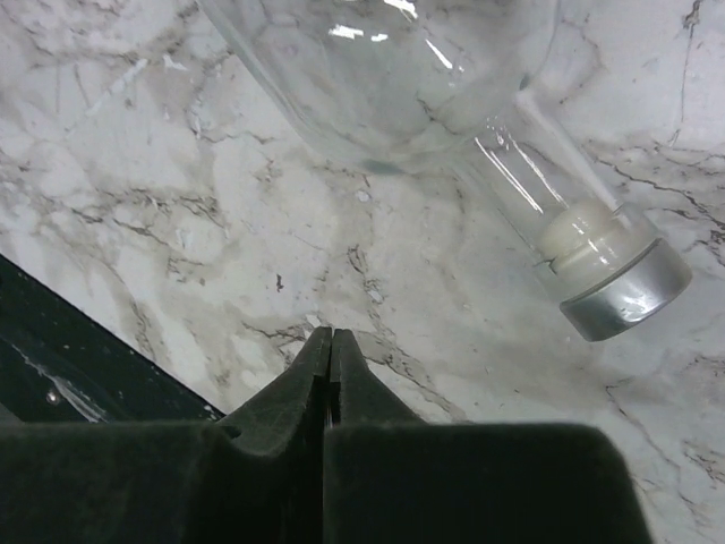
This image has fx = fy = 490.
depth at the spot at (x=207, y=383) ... 288 mm.
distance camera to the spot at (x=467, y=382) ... 215 mm.
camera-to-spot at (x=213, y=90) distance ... 248 mm.
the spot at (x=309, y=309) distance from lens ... 245 mm.
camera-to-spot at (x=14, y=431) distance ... 34 mm.
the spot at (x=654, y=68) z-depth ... 165 mm.
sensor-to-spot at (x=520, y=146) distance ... 187 mm.
